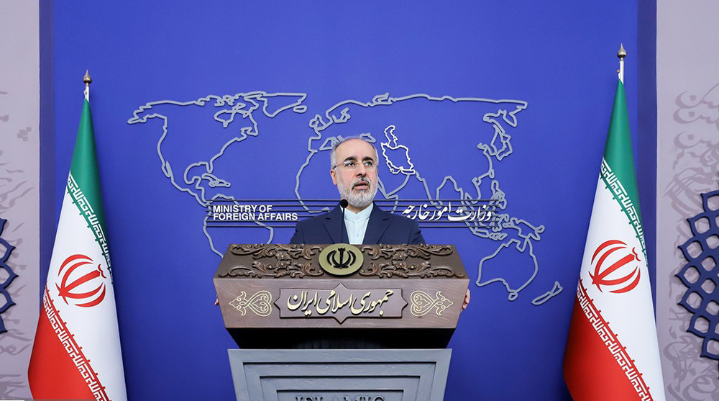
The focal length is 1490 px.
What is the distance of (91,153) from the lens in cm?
729

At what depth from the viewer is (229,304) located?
13.5ft

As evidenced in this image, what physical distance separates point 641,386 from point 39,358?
9.03ft

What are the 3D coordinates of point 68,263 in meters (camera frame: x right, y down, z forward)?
(-1.36, 0.30, 6.96)

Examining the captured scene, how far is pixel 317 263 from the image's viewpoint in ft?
14.2

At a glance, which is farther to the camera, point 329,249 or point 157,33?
point 157,33

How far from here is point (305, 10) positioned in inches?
306

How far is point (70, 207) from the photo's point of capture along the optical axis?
7109 mm

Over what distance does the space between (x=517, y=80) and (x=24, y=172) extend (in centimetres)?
259

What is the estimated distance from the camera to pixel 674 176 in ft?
24.8

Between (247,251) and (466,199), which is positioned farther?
(466,199)

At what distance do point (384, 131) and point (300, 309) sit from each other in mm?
3545

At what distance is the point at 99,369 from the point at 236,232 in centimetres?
108

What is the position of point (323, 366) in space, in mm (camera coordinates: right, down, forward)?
(-101, 458, 4117)

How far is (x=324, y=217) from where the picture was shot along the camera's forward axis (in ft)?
20.5

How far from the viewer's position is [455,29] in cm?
773

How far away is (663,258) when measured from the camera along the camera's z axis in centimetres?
752

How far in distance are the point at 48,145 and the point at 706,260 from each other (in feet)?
11.2

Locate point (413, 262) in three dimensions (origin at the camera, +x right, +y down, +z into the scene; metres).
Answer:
(0.16, 0.18, 4.35)

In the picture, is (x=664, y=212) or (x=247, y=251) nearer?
(x=247, y=251)

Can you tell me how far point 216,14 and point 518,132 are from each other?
5.55 ft
